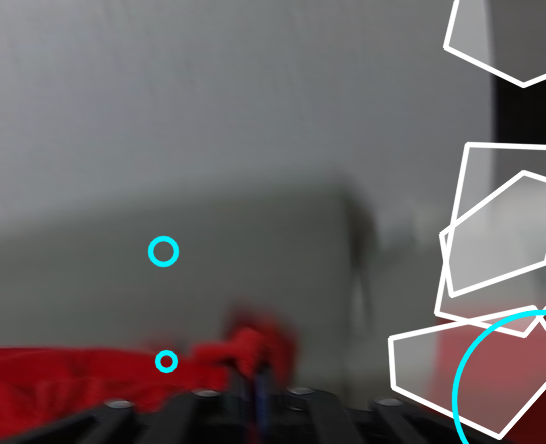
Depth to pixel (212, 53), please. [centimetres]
74.1 cm
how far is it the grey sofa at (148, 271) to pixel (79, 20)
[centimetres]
55.2 cm
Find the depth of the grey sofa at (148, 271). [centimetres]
73.6 cm
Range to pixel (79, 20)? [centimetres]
70.5 cm
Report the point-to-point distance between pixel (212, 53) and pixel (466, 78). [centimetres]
51.7 cm
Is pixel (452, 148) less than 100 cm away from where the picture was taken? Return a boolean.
true
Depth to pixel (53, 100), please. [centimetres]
76.7 cm
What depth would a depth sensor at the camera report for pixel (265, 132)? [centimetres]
79.7 cm
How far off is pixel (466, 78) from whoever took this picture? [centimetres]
74.2 cm
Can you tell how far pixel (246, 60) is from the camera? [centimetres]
74.7 cm
